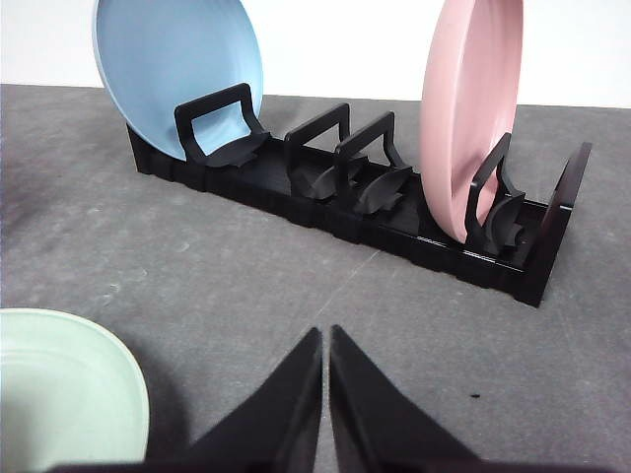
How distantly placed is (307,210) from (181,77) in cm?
20.7

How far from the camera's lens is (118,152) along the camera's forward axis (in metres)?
0.515

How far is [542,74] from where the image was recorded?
25.38 inches

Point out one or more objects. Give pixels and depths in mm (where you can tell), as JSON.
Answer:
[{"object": "blue plate", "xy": [177, 65], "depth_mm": 451}, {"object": "black rack", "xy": [335, 191]}, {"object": "pink plate", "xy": [467, 108], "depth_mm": 362}]

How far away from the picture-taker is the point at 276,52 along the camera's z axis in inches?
26.51

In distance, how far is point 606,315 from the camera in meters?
0.301

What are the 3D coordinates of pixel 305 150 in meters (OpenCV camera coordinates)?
(-0.021, -0.092, 0.481)

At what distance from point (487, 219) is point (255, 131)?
10.79 inches

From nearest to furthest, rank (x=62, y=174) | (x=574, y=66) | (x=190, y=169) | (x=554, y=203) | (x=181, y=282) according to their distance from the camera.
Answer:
(x=554, y=203) < (x=181, y=282) < (x=190, y=169) < (x=62, y=174) < (x=574, y=66)

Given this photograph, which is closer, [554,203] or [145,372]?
[145,372]

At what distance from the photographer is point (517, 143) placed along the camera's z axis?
1.792 ft

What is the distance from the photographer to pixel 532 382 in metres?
0.255

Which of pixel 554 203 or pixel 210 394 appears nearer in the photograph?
pixel 210 394

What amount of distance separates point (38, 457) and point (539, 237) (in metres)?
0.305

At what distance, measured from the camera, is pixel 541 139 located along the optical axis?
0.556 meters

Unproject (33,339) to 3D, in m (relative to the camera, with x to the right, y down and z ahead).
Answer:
(-0.166, 0.060, 0.256)

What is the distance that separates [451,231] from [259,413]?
241 mm

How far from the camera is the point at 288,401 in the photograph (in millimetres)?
84
